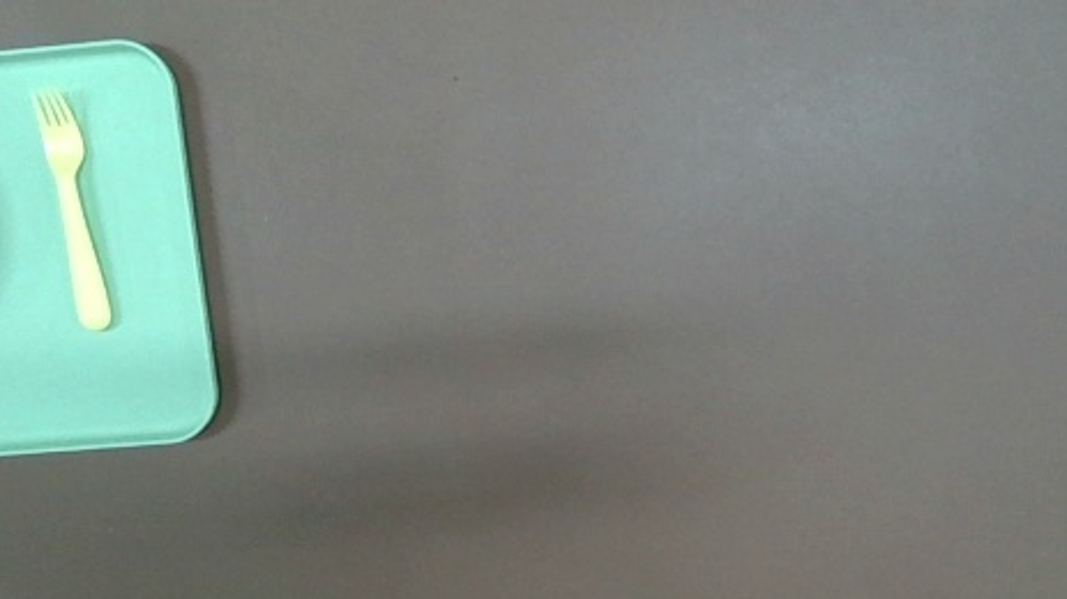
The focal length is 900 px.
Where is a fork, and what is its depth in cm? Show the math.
Position in the image: (74, 210)
Endpoints: (54, 93), (100, 330)
Size in the image = sqrt((100 - 54)^2 + (330 - 93)^2) = 241 px
Actual size ≈ 15.8 cm
Depth = focal length * actual size / size in the image = 900 * 15.8 / 241 = 59.0 cm
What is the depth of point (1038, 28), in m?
0.549
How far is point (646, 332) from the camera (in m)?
0.583
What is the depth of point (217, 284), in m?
0.591
